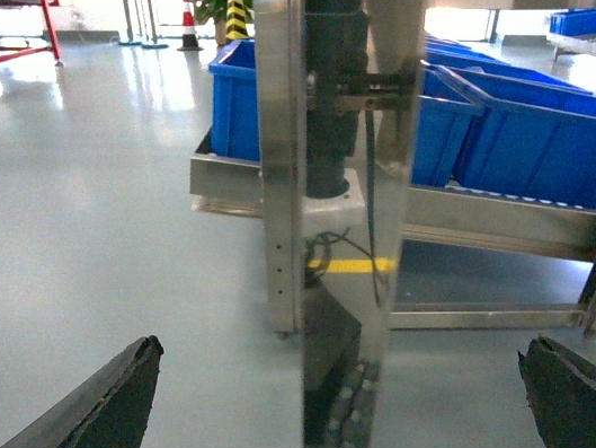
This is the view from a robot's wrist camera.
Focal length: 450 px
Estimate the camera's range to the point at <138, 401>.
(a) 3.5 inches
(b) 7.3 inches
a
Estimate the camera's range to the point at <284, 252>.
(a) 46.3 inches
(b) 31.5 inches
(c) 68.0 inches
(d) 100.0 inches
b
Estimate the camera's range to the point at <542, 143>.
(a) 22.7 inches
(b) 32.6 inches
b
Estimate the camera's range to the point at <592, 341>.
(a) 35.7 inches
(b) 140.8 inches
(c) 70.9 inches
a
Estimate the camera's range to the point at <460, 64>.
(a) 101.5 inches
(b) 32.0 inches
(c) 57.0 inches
c
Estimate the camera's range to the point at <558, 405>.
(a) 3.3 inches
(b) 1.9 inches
a
